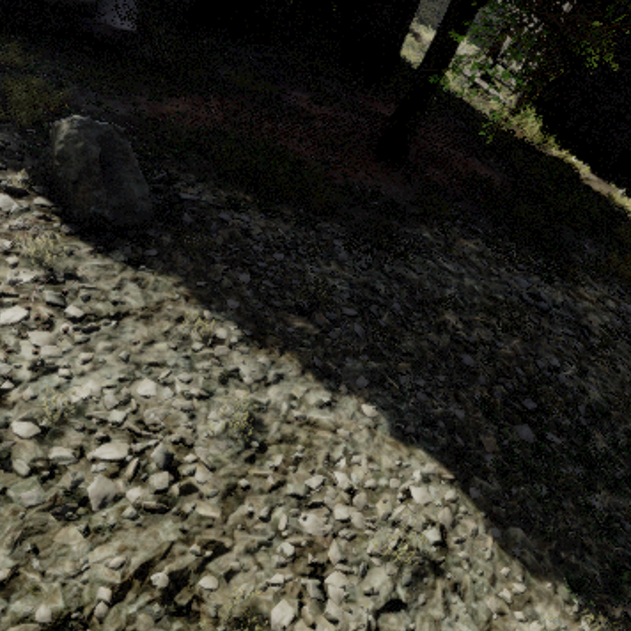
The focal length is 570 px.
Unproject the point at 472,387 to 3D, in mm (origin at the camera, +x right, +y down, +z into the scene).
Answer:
(1752, 797, 6085)

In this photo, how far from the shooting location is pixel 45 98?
737 cm

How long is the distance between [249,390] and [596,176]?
12601mm

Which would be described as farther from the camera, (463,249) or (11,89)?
(463,249)

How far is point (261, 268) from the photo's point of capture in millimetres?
6410

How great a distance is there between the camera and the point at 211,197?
7.22 metres

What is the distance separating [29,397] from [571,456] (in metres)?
5.02

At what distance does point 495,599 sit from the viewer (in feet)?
13.7

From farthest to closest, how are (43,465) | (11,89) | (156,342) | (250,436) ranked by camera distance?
(11,89) > (156,342) > (250,436) > (43,465)

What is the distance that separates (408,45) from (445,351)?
1527 cm

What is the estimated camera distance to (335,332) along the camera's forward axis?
237 inches

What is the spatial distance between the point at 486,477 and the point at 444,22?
716 cm

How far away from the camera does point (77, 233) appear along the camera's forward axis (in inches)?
231

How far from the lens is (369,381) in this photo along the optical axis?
5.60 meters

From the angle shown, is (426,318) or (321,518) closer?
(321,518)

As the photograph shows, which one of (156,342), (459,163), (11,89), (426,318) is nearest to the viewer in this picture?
(156,342)

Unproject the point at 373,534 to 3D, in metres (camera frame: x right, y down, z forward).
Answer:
(0.46, 1.68, 4.27)

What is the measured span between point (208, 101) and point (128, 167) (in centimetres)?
384

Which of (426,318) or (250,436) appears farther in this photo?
(426,318)

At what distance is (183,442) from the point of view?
438cm

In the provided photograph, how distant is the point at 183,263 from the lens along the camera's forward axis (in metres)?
6.06

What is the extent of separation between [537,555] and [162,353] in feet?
12.0

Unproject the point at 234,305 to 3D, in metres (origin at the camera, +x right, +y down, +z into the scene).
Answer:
(-0.77, -0.09, 5.78)
